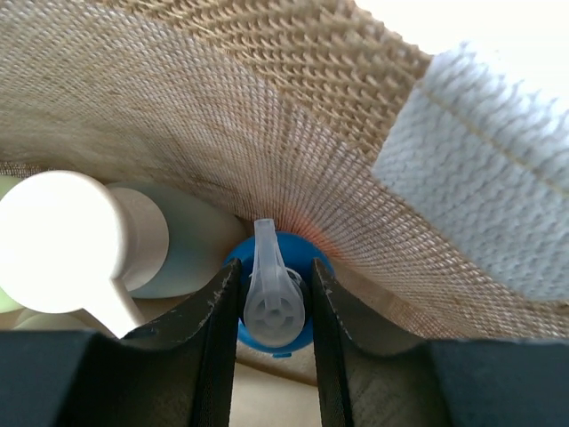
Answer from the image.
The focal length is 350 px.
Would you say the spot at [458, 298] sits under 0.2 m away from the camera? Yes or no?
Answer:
yes
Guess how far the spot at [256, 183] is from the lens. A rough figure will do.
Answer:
0.16 m
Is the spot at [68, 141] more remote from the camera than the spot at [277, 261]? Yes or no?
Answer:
yes
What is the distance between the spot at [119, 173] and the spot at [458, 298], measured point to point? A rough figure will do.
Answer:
0.22 m
